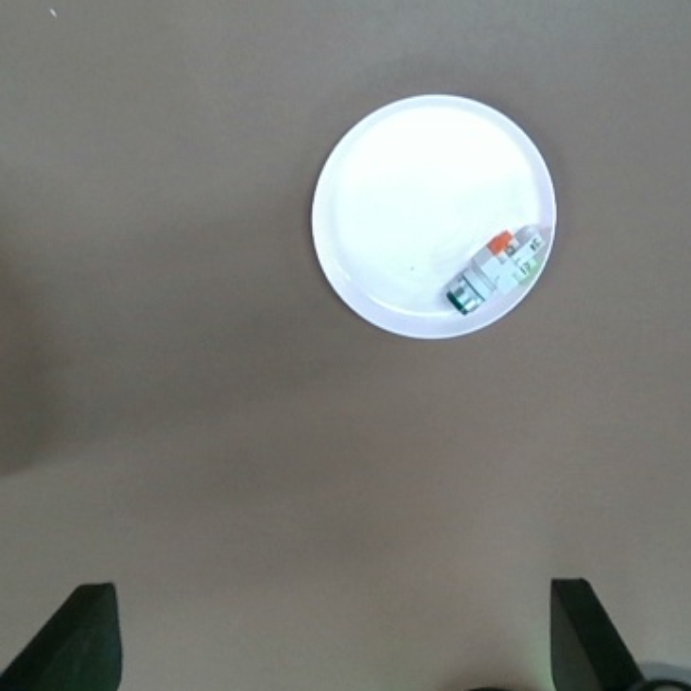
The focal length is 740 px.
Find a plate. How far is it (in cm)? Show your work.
Location: (430, 175)
Edge pixels: (313, 216), (555, 216)
Size in the image = 555 - 313 = 242 px
Actual size ~ 18.4 cm
Depth = focal length * actual size / size in the image = 740 * 18.4 / 242 = 56.3 cm
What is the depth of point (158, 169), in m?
0.553
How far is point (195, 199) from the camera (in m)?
0.560
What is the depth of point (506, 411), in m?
0.619
